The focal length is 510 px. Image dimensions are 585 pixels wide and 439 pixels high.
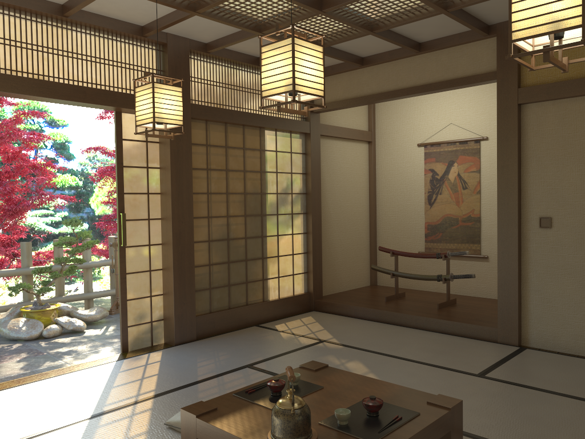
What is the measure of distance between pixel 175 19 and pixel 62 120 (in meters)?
7.04

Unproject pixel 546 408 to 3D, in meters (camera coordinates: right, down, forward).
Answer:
(1.64, 1.22, 3.27)

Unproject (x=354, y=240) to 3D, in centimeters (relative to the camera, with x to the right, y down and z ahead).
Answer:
(87, 29, 713)

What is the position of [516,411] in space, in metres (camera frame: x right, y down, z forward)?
(1.43, 1.23, 3.23)

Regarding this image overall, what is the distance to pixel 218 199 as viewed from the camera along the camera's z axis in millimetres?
5388

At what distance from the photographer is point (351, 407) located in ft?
8.16

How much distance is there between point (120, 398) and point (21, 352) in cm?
220

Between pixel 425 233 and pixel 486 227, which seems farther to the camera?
pixel 425 233

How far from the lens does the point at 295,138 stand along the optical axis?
6.24 metres

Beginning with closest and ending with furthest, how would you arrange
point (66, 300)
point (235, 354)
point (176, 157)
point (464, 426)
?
point (464, 426)
point (235, 354)
point (176, 157)
point (66, 300)

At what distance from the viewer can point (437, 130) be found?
6.69m

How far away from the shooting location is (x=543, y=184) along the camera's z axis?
4.55 metres

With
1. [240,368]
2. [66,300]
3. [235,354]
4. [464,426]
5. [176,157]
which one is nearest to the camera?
[464,426]

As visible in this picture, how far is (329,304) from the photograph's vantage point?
20.4 ft

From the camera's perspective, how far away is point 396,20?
4453mm

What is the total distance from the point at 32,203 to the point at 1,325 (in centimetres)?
179

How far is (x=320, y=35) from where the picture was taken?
2.41m

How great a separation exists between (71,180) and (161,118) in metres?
8.16

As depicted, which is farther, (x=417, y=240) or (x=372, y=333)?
(x=417, y=240)

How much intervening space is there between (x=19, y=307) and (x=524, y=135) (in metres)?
5.93

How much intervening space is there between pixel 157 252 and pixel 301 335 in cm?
167

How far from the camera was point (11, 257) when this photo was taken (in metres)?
7.21

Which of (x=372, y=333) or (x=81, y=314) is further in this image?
(x=81, y=314)
